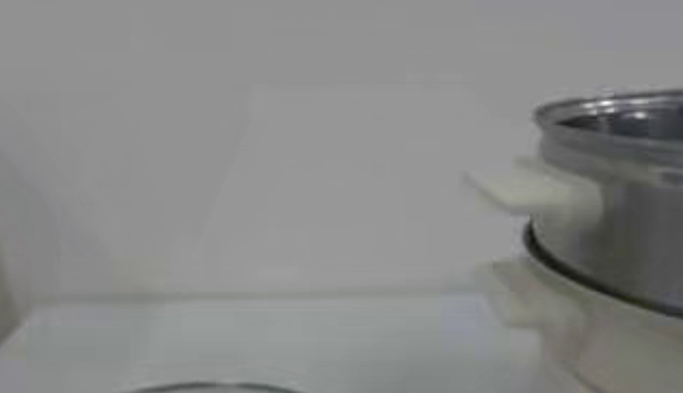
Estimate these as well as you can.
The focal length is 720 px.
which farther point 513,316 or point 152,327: Point 152,327.
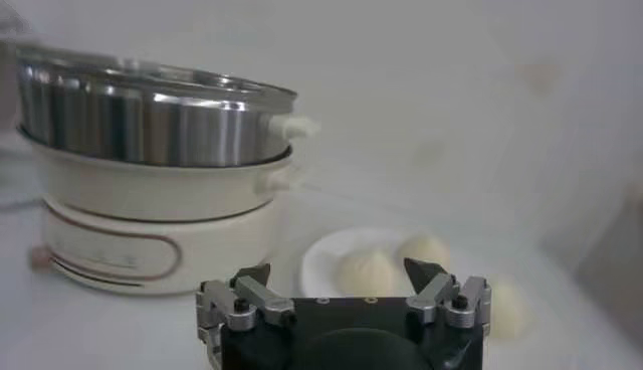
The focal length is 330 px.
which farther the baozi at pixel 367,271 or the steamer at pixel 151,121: The baozi.
